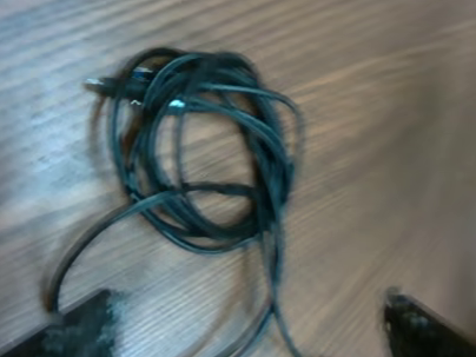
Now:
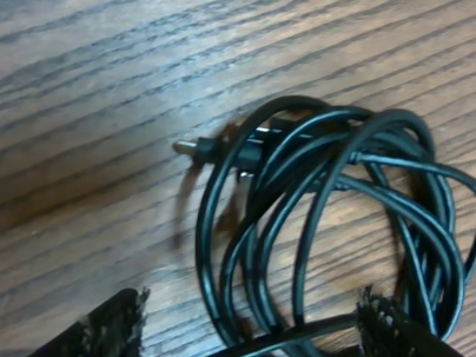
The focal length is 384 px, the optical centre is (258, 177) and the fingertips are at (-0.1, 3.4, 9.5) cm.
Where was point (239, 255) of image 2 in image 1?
[135, 150]
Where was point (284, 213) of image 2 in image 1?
[162, 121]
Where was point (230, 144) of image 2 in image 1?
[121, 81]
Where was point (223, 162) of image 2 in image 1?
[119, 93]
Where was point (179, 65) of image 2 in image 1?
[80, 29]
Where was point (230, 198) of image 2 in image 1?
[127, 120]
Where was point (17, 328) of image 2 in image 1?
out of view
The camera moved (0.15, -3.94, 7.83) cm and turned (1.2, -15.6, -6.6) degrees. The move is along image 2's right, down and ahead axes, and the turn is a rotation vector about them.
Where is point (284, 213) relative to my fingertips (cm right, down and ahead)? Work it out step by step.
In image 1: (162, 121)
Lens distortion: small
Corrected for the turn = (162, 121) rotated by (-1.2, 15.6, 6.6) degrees = (275, 126)
Parallax in y = 126 − 213 = -87 px
Pixels from centre = 126 − 177 = -51 px
Depth = (focal length × move down − pixels from centre × move ahead) ÷ parallax = (384 × (-3.94) − (-51) × 7.83) ÷ (-87) = (-1512.96 − (-399.33)) ÷ (-87) = -1113.63 ÷ (-87) = 12.8 cm
Right of the camera = (x − centre x) × depth ÷ focal length = (284 − 258) × 12.8 ÷ 384 = 0.9 cm
Down from the camera = (y − centre y) × depth ÷ focal length = (213 − 177) × 12.8 ÷ 384 = 1.2 cm
From the fingertips = (right, down, depth) − fingertips = (0.9, 1.2, 12.8) − (-0.1, 3.4, 9.5) = (1.0, -2.2, 3.3) cm
Between the fingers? no
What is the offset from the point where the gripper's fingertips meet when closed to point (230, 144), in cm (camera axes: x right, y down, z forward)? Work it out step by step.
In image 1: (121, 81)
Lens distortion: small
Corrected for the turn = (121, 81) rotated by (-1.2, 15.6, 6.6) degrees = (242, 86)
Parallax in y = 86 − 144 = -58 px
Pixels from centre = 86 − 177 = -91 px
Depth = (focal length × move down − pixels from centre × move ahead) ÷ parallax = (384 × (-3.94) − (-91) × 7.83) ÷ (-58) = (-1512.96 − (-712.53)) ÷ (-58) = -800.43 ÷ (-58) = 13.8 cm
Right of the camera = (x − centre x) × depth ÷ focal length = (230 − 258) × 13.8 ÷ 384 = -1.0 cm
Down from the camera = (y − centre y) × depth ÷ focal length = (144 − 177) × 13.8 ÷ 384 = -1.2 cm
From the fingertips = (right, down, depth) − fingertips = (-1.0, -1.2, 13.8) − (-0.1, 3.4, 9.5) = (-0.9, -4.6, 4.3) cm
Between the fingers? no
